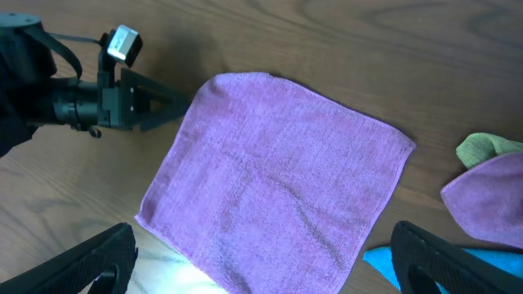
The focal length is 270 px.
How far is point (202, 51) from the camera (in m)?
0.446
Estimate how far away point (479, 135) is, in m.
0.308
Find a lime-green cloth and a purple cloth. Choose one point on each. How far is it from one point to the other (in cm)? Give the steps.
Lime-green cloth: pixel (484, 145), depth ≈ 30.5 cm
Purple cloth: pixel (271, 189), depth ≈ 36.3 cm
Gap across the image ≈ 25.1 cm
Depth gap = 36.3 - 30.5 = 5.8 cm
Distance = √(gap across the image² + depth gap²) = √(25.1² + 5.8²) = 25.8 cm
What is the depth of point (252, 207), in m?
0.366
